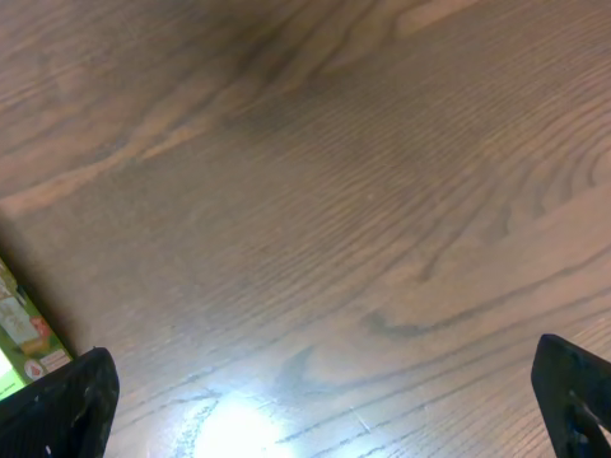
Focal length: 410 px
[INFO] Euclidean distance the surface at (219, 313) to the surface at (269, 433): 10 cm
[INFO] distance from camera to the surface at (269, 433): 30 cm
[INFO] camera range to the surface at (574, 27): 34 cm
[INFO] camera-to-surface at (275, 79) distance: 32 cm
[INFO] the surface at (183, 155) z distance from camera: 31 cm
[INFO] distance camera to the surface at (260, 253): 31 cm
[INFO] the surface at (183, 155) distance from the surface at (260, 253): 9 cm
